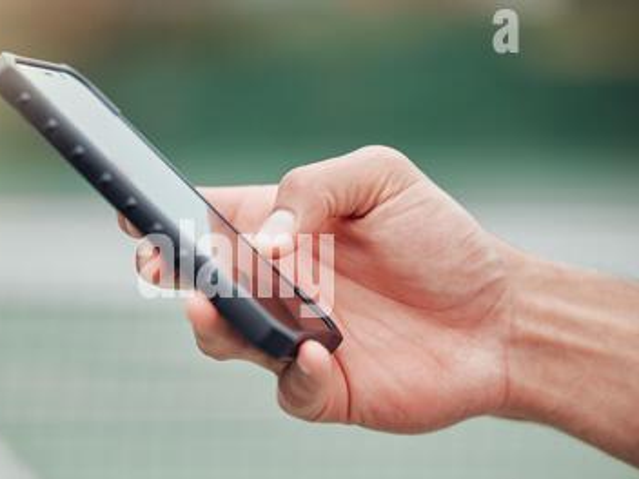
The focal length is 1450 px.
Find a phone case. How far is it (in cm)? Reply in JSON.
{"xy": [142, 205], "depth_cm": 47.5}
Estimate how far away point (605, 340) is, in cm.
58.7
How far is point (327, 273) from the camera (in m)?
0.581
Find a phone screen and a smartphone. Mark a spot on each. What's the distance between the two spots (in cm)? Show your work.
Phone screen: pixel (175, 195), depth ≈ 50.1 cm
Smartphone: pixel (160, 205), depth ≈ 48.0 cm
Gap across the image ≈ 0.6 cm
Depth gap = 50.1 − 48.0 = 2.1 cm
Straight-line distance = √(gap across the image² + depth gap²) = √(0.6² + 2.1²) = 2.2 cm
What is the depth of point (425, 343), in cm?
57.0
